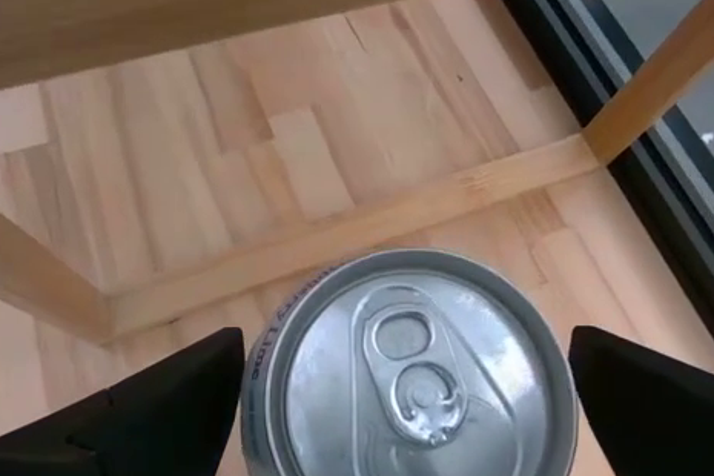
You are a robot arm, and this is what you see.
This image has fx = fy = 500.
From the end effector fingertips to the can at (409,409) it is 2.8 centimetres.
